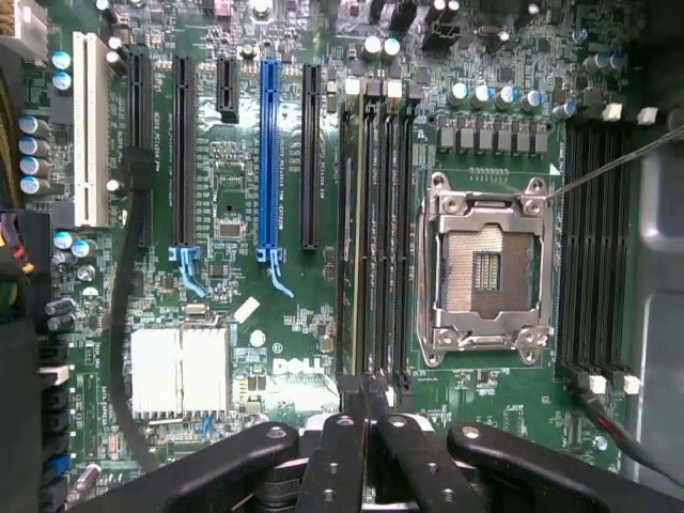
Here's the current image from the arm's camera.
I want to know how far point x=547, y=44 is from the camera. Use inches. Use a full sentence.
From the look of it, point x=547, y=44 is 9 inches from the camera.
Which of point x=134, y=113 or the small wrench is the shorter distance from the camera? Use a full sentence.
I'd need a view that shows the small wrench, and this one doesn't.
At which pixel can you see the empty processor socket, and how far away, in inches?
x=485, y=262, 9 inches
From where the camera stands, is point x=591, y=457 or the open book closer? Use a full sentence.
I can't spot any open book.
